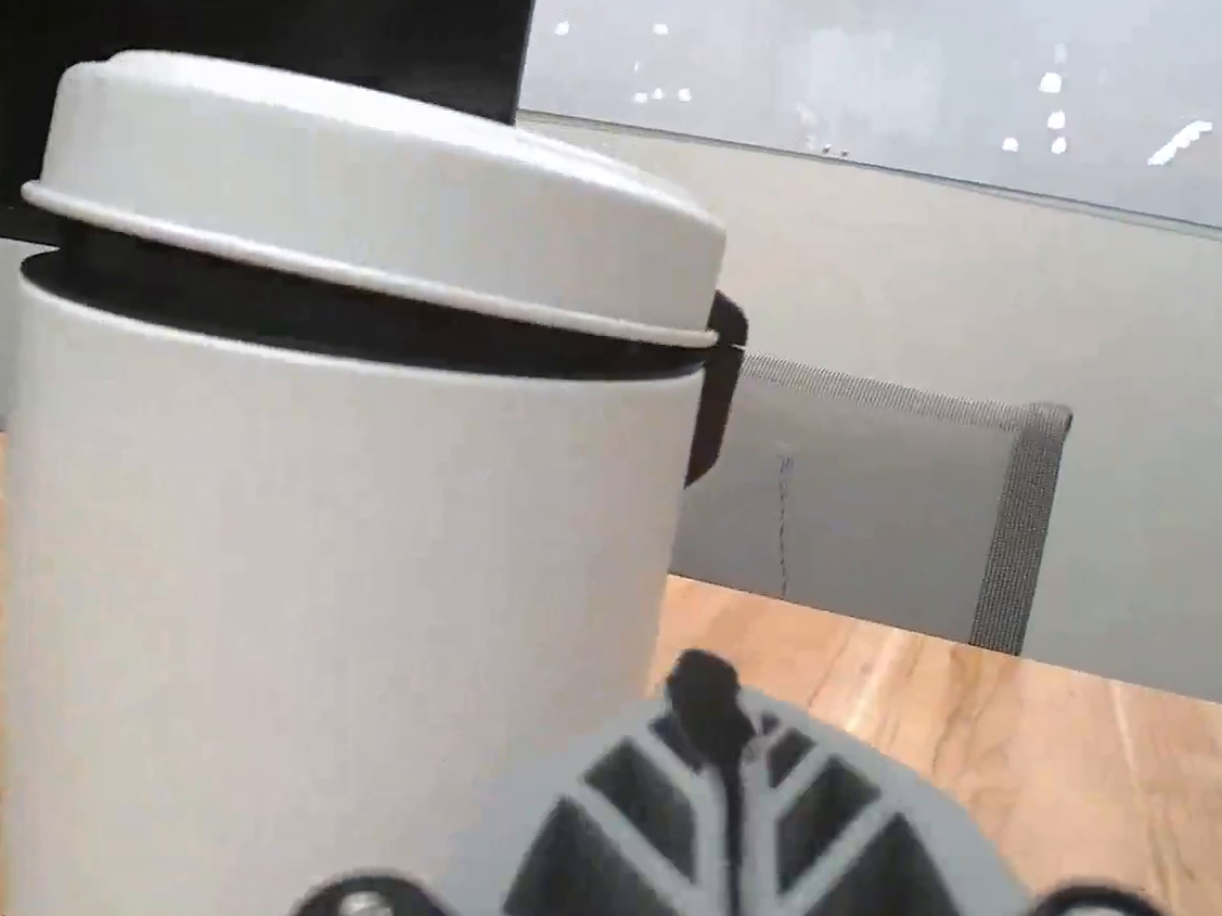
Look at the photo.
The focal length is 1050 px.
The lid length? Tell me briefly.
The longest measurement of the lid is around 144 mm.
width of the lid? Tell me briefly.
The width of the lid is 36 mm.
